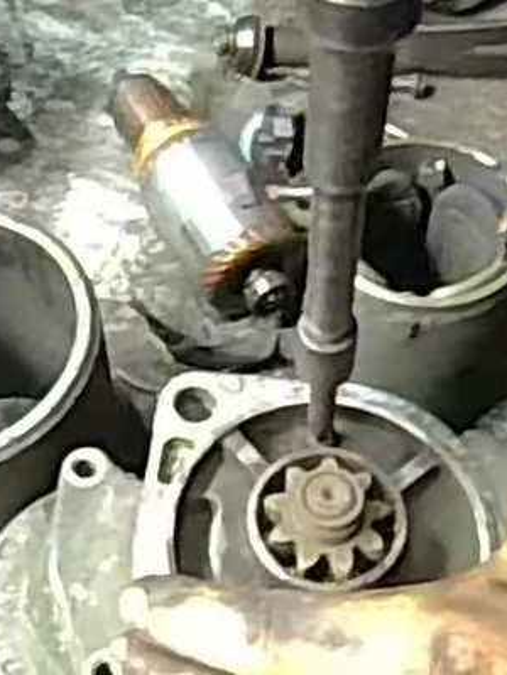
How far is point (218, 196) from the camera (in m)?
0.540
